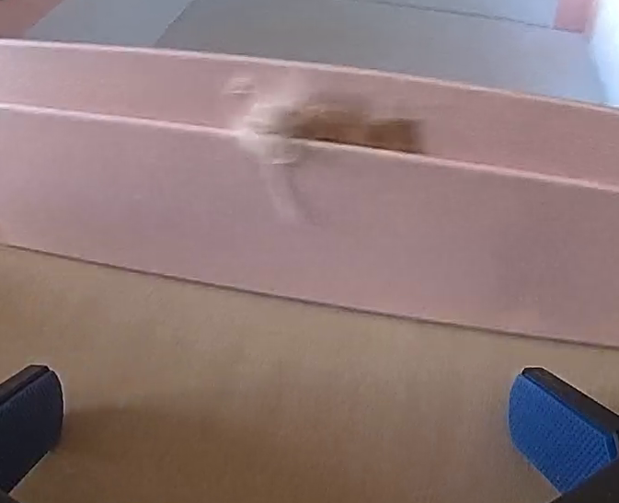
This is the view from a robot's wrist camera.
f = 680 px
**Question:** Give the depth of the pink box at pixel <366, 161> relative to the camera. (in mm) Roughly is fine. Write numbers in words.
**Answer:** One hundred forty-six millimetres.

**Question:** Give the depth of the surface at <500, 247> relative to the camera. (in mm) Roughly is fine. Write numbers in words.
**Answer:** One hundred fifty-six millimetres.

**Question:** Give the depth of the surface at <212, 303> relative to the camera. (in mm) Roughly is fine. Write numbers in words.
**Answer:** One hundred seventy-seven millimetres.

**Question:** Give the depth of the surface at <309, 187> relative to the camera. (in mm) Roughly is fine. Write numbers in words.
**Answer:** One hundred fifty-four millimetres.

